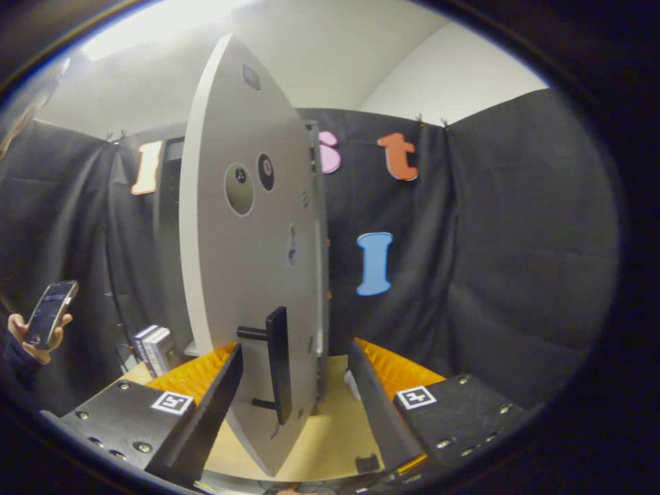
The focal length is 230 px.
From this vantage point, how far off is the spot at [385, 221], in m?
I'd say 0.831 meters.
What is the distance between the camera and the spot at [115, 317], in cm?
Around 64.1 centimeters.
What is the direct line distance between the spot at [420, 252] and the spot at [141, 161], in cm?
About 133.4 centimeters.
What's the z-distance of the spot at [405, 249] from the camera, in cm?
That's 86.5 centimeters.
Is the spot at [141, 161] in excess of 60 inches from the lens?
No
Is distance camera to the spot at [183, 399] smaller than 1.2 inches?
No
